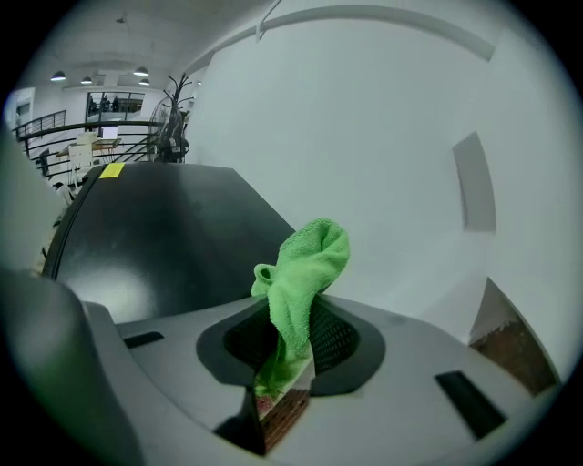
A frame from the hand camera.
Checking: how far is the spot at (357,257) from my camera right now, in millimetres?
Estimated at 436 mm.
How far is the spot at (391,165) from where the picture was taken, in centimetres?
The depth is 34.2 cm.
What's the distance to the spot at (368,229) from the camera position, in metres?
Depth: 0.411 m.
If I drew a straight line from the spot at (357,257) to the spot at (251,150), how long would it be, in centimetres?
70.6 cm
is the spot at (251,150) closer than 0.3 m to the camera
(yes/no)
no
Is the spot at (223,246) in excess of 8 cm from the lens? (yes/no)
yes
